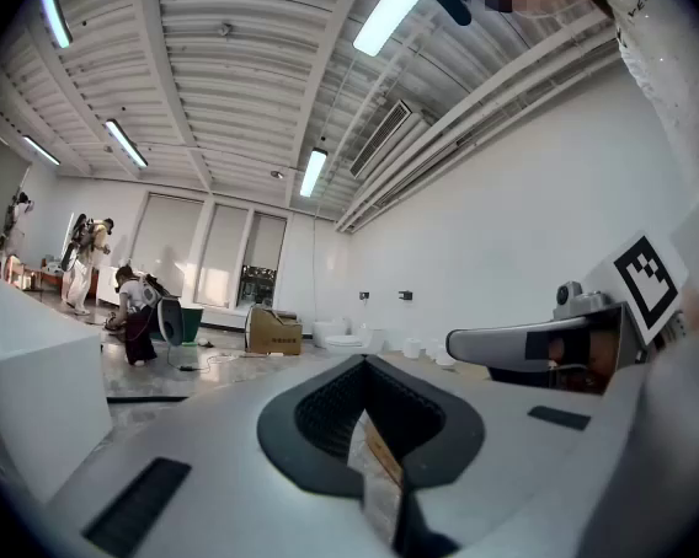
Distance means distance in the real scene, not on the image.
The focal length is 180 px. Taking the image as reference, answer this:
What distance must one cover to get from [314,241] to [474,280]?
348.0cm

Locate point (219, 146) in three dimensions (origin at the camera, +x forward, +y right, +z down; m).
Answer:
(2.215, -2.101, -2.044)

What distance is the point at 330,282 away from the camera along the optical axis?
4232 mm

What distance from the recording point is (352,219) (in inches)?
145.81

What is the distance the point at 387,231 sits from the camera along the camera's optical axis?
293.7 cm

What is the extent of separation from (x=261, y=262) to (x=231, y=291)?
889 millimetres

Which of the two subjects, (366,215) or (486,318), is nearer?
(486,318)

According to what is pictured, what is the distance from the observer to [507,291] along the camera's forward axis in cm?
115.1

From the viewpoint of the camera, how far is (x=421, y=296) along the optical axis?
2047mm

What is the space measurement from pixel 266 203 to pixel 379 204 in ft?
8.143

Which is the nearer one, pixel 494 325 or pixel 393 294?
pixel 494 325

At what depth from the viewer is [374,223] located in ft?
11.085

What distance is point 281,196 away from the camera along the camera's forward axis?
148.00 inches

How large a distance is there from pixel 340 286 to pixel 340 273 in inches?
12.45

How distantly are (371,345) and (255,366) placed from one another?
145.5cm

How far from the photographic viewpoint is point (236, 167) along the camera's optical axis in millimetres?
2794

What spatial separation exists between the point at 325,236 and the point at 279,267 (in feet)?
4.149

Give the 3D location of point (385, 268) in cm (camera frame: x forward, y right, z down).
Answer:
(282.0, 55.9, -16.0)

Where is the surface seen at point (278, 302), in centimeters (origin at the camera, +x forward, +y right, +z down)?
(384.2, -150.1, 51.8)

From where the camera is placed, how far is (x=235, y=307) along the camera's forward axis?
360.3cm

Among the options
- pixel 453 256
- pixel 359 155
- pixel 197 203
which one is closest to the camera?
pixel 453 256

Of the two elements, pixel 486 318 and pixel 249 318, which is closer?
pixel 486 318

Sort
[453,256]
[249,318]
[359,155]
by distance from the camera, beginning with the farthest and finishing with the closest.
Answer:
[249,318] → [359,155] → [453,256]
